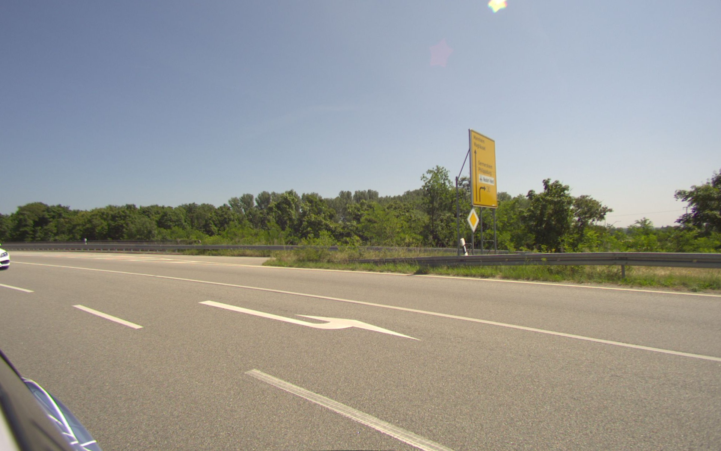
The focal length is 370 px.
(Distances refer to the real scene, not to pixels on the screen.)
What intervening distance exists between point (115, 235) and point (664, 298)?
87.9m

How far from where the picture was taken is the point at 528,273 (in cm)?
979

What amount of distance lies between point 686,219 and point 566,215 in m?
6.65

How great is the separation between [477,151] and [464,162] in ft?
1.97

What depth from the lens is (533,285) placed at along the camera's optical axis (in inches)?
340

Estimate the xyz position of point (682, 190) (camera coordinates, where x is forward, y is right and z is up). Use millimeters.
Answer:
(21252, 18578, 1840)

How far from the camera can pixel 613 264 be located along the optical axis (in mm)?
9146

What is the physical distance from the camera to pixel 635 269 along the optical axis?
370 inches

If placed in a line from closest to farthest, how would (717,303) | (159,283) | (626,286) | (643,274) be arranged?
(717,303), (626,286), (643,274), (159,283)

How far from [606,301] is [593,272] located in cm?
311

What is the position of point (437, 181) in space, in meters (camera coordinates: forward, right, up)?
(26.59, 5.86, 2.93)

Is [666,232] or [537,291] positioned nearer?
[537,291]

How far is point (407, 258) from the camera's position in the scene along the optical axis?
12526mm

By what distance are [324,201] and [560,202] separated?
69.2 ft

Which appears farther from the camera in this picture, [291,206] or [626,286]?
[291,206]

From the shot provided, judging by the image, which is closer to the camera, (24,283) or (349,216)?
(24,283)

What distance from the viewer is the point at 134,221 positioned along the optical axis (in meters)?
77.1

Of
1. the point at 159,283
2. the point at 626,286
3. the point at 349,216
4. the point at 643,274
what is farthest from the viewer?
the point at 349,216

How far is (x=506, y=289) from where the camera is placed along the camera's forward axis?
835 cm

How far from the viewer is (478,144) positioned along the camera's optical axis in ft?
40.4

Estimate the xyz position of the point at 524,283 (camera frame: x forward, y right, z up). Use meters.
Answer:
(8.99, 4.08, -1.39)

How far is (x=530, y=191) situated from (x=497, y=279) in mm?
15140

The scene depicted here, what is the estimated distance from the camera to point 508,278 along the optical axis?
9805 mm
